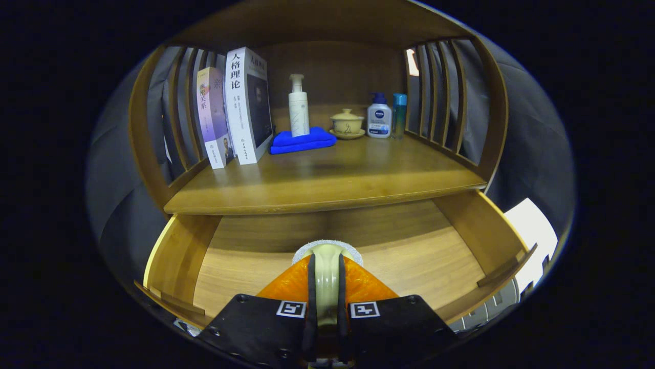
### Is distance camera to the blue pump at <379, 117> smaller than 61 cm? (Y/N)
Y

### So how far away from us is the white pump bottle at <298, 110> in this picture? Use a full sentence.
The depth of the white pump bottle at <298, 110> is 31.7 cm.

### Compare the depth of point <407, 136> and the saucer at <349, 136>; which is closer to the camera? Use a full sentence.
Of the saucer at <349, 136> and point <407, 136>, the one nearer the lens is the saucer at <349, 136>.

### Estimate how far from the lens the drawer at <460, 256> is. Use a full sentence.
The drawer at <460, 256> appears at a camera distance of 20.0 cm.

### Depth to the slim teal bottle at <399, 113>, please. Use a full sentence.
Measured from the camera, the slim teal bottle at <399, 113> is 33.9 cm away.

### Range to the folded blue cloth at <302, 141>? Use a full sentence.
The folded blue cloth at <302, 141> lies at roughly 31.0 cm from the camera.

